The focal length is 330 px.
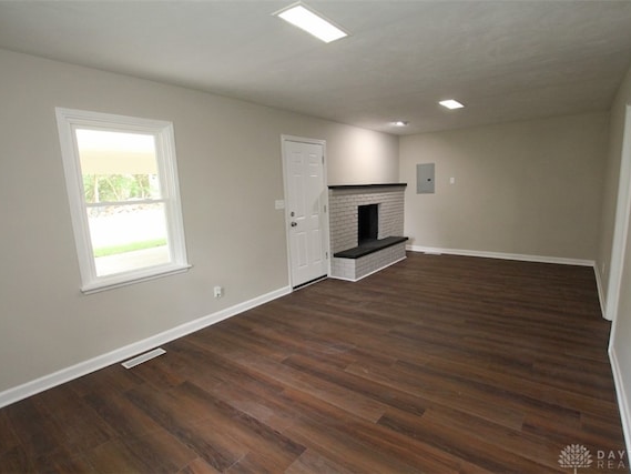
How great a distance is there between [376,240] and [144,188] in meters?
4.08

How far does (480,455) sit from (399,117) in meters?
4.30

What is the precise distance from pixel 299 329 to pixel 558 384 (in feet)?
7.06

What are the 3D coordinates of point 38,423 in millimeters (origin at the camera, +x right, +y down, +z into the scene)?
(-1750, 1180, 2163)

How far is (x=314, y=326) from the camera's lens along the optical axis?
11.1ft

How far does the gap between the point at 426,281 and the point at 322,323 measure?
6.55 ft

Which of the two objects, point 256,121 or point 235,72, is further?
point 256,121

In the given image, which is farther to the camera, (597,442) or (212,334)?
(212,334)

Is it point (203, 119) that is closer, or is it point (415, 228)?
point (203, 119)

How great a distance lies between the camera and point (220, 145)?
11.6 ft

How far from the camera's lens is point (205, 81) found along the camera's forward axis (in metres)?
3.04

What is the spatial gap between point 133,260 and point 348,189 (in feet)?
10.6

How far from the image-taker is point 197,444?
1.90 meters

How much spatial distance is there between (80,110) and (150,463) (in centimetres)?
248

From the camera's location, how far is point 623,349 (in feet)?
6.88

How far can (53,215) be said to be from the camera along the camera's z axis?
2.51 meters

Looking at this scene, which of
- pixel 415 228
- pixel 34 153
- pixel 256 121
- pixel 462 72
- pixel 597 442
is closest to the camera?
pixel 597 442

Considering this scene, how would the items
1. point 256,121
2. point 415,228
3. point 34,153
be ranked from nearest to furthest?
point 34,153
point 256,121
point 415,228

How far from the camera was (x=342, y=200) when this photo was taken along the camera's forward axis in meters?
5.21

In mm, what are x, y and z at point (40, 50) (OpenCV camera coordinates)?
(-1836, -1247, 2288)

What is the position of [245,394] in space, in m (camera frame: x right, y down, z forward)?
(-0.49, 1.10, 2.34)

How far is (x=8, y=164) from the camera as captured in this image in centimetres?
230

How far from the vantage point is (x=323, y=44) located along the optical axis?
229 cm
